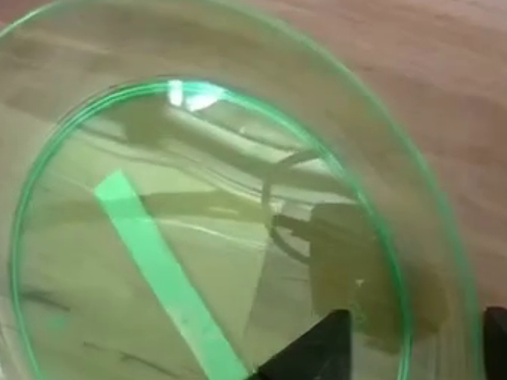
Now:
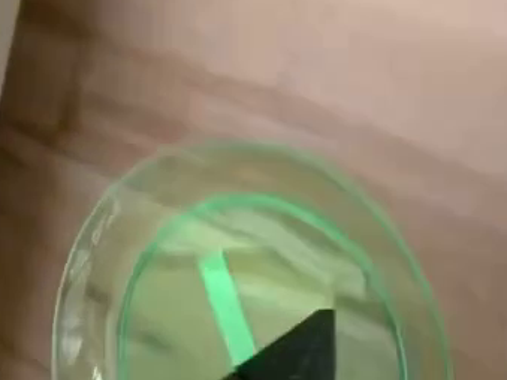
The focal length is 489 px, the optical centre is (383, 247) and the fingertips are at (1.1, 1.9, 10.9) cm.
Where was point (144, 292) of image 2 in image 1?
[31, 240]
